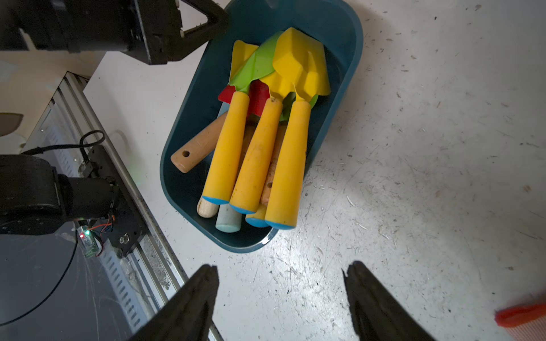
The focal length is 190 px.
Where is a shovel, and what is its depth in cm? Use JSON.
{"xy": [300, 58], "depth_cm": 18.4}
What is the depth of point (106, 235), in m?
0.327
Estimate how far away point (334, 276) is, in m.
0.210
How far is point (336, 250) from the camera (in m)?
0.211
